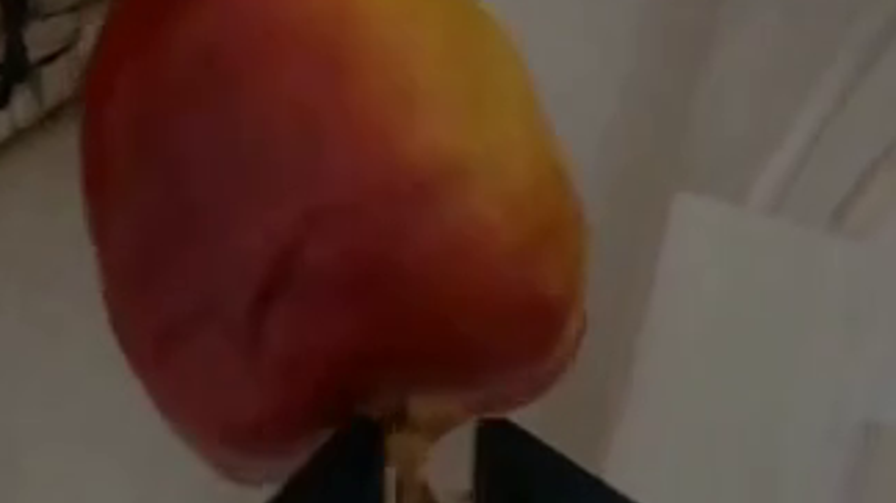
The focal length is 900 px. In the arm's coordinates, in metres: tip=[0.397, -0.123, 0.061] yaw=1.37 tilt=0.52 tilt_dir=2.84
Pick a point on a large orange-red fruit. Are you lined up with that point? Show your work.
Large orange-red fruit: pixel (336, 219)
Where the gripper would land: (436, 466)
Error right in the image ≈ -0.013 m
Error up in the image ≈ 0.029 m
Image right, in the arm's axes = (cos(yaw), sin(yaw)) = (cos(1.37), sin(1.37)) = (0.199, 0.980)
Image up, in the arm's axes = (-sin(yaw), cos(yaw)) = (-0.980, 0.199)
Move = error right × image right + error up × image up = -0.013 × (0.199, 0.980) + 0.029 × (-0.980, 0.199) = (-0.031, -0.007) m
New position = tip + move = (0.397, -0.123) + (-0.031, -0.007) = (0.366, -0.130) m
Distance to move = √((-0.031)² + (-0.007)²) = 0.032 m
Lined up (within 0.02 m)? 0.032 ≥ 0.02, so no
